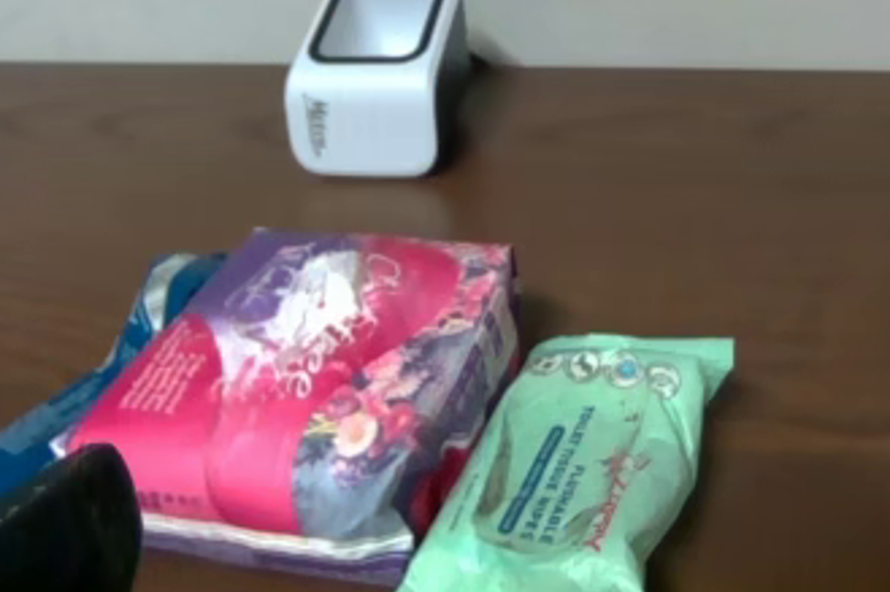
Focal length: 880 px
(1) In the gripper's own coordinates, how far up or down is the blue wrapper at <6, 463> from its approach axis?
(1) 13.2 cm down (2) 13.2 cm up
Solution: (1)
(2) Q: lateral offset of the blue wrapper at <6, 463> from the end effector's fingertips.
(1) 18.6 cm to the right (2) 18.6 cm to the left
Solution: (2)
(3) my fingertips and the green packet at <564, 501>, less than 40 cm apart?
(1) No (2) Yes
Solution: (2)
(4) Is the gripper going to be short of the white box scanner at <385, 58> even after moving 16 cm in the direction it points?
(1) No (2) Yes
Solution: (2)
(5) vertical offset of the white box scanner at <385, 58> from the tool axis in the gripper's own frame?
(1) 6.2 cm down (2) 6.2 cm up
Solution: (1)
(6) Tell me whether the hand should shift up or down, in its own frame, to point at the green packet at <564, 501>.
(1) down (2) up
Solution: (1)
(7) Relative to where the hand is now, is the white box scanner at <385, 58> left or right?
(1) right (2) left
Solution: (2)
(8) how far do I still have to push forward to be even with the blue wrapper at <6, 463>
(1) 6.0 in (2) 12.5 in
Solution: (1)
